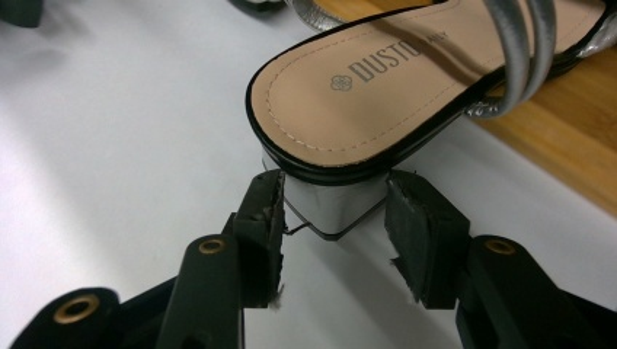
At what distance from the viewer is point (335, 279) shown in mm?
133

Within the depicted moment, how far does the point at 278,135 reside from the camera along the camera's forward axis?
0.090 metres

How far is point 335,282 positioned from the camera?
0.435 ft

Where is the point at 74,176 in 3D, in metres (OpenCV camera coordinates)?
(-0.125, 0.001, 0.169)

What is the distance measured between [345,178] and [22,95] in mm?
221

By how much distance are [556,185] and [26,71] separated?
0.304 meters

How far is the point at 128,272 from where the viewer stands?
5.71 inches

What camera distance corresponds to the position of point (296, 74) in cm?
10.5

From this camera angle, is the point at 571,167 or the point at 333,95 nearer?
the point at 333,95

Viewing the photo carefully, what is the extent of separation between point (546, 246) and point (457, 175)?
0.045m

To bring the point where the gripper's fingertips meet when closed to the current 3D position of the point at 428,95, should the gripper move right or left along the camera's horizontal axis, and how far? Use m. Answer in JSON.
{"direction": "right", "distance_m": 0.031}

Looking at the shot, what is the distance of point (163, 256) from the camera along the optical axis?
147 mm

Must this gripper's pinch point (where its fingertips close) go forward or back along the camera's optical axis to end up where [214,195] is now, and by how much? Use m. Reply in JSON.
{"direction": "forward", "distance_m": 0.044}

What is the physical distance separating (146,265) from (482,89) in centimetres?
15.9

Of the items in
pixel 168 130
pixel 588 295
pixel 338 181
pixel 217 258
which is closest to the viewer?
pixel 217 258

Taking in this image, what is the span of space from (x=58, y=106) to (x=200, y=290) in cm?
19.4

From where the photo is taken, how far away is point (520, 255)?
0.064 metres

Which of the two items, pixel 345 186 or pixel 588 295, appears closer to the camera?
pixel 345 186

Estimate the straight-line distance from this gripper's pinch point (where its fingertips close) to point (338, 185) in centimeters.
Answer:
2.4

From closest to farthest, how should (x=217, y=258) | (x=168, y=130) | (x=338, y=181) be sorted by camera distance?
(x=217, y=258) < (x=338, y=181) < (x=168, y=130)

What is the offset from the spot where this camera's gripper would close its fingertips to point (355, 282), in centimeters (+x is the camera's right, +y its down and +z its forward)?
(1.1, 3.7, 2.0)

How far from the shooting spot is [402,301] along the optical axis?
12.8 centimetres

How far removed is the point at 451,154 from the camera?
0.148 meters

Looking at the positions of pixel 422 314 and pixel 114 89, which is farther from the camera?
pixel 114 89

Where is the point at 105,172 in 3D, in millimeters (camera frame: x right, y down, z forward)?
(-108, -2, 168)

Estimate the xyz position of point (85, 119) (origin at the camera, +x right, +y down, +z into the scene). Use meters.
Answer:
(-0.130, -0.032, 0.183)

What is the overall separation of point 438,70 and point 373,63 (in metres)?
0.024
